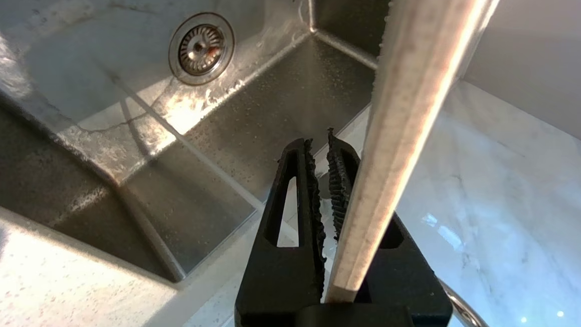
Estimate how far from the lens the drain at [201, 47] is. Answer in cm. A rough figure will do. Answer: 49 cm
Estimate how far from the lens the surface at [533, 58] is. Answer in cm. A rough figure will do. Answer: 57 cm
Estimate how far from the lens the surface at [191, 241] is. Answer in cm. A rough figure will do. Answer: 47 cm
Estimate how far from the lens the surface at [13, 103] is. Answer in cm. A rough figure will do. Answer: 35 cm
